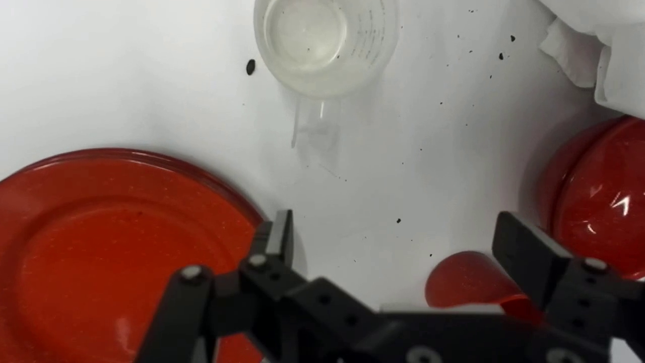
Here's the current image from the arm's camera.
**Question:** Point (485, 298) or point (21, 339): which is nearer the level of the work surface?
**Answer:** point (21, 339)

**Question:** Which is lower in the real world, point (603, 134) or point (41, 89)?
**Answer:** point (41, 89)

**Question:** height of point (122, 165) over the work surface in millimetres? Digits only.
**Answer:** 32

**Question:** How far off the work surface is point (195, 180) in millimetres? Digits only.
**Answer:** 33

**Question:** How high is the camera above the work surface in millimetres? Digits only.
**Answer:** 305

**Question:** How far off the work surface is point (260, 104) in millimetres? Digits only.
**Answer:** 0

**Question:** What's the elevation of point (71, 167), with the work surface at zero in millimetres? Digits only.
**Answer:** 29

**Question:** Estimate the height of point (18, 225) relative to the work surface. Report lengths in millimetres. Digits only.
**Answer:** 18

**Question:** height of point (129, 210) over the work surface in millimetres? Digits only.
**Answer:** 16

